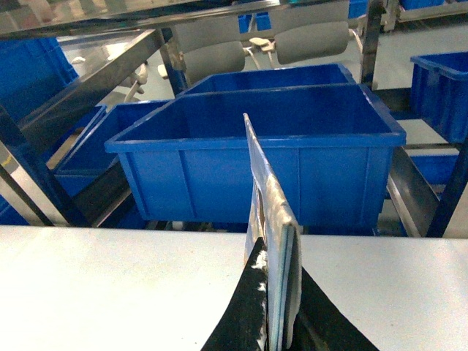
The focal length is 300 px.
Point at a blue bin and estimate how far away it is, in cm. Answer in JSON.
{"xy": [195, 182], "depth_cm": 50.6}
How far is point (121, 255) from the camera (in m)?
0.46
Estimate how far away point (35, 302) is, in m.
0.42
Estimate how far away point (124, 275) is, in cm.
43.0
